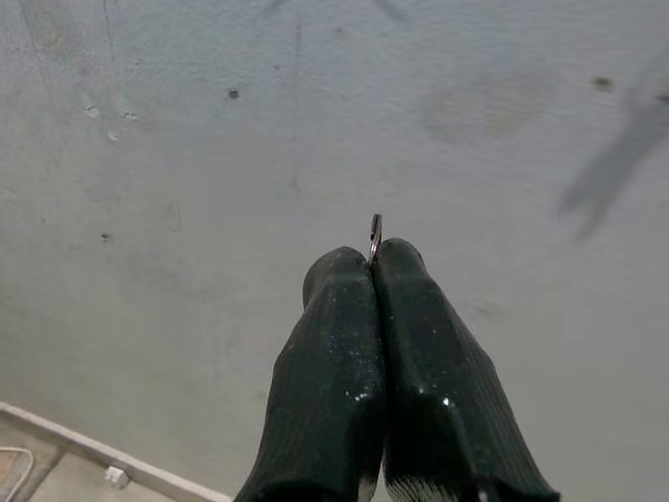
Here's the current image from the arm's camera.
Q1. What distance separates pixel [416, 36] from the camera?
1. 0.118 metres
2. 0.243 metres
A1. 2

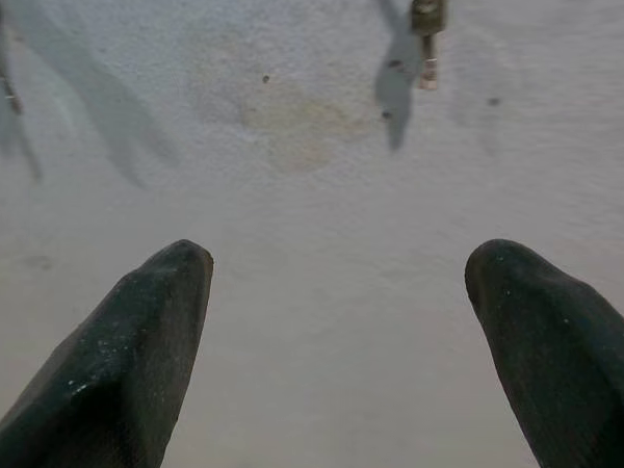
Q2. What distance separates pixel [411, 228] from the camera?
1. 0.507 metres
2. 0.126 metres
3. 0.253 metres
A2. 3

